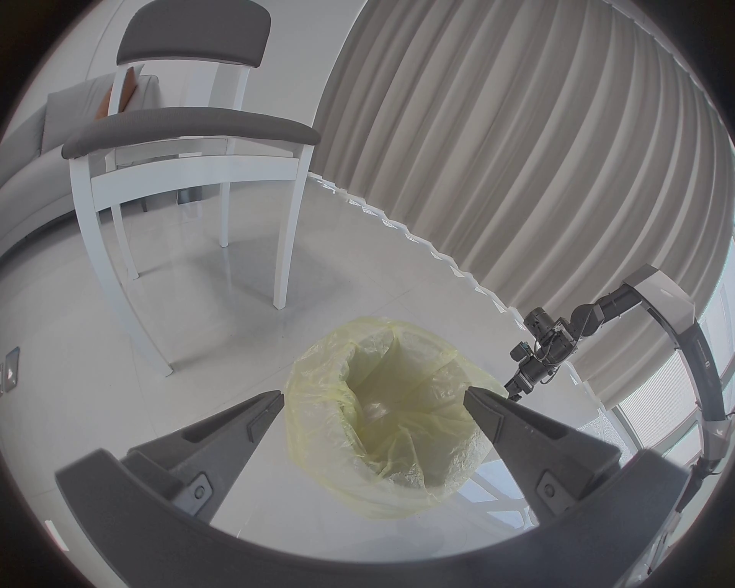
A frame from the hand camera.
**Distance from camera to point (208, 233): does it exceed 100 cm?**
no

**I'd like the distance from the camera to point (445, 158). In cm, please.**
The depth is 105.4 cm.

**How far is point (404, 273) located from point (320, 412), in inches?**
About 33.1 in, straight-line.

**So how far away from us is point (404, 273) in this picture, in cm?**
It's 96.1 cm away.

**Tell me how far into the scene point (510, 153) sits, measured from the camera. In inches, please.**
It's roughly 32.8 in from the lens.

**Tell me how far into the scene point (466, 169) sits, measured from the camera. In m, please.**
The camera is 1.037 m from point (466, 169).

